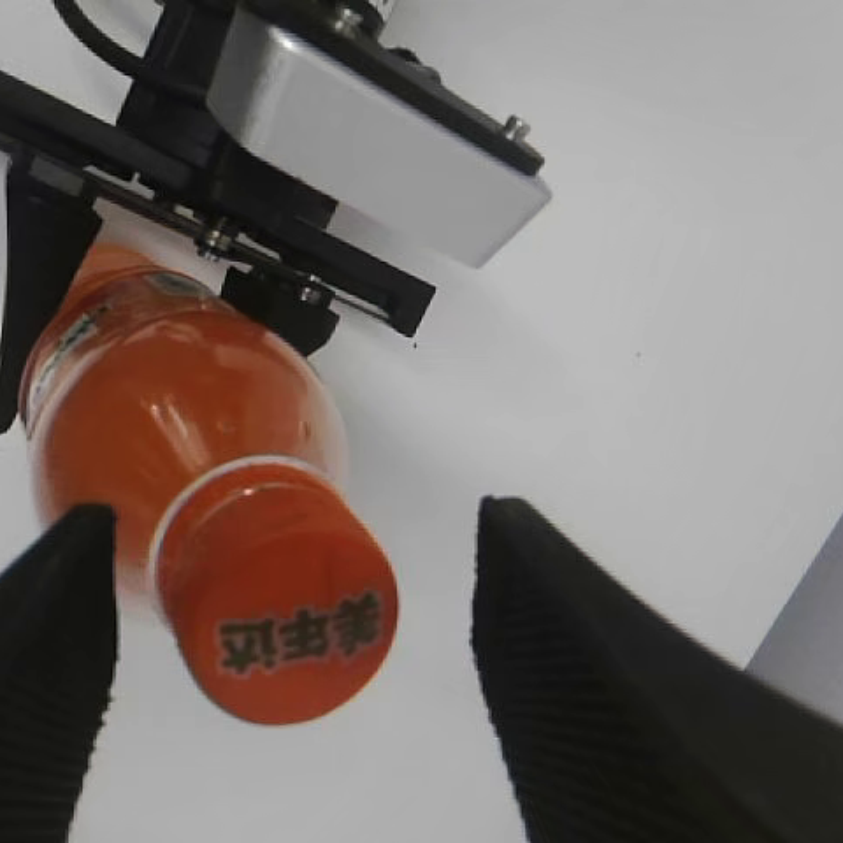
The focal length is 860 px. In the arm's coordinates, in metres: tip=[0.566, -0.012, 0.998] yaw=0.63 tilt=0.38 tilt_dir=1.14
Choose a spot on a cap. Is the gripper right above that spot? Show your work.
Cap: at (292, 634)
Where the gripper would land: (303, 569)
Offset right in the picture ≈ -0.006 m
Offset up in the picture ≈ -0.003 m
Picture right, in the arm's axes = (cos(yaw), sin(yaw)) = (cos(0.63), sin(0.63)) = (0.808, 0.589)
Picture up, in the arm's axes = (-sin(yaw), cos(yaw)) = (-0.589, 0.808)
Move = offset right · picture right + offset up · picture up = -0.006 · (0.808, 0.589) + (-0.003) · (-0.589, 0.808) = (-0.003, -0.006) m
Target = tip + move = (0.566, -0.012) + (-0.003, -0.006) = (0.563, -0.018) m
Length of the move = √((-0.003)² + (-0.006)²) = 0.007 m
Lined up (within 0.02 m)? 0.007 < 0.02, so yes
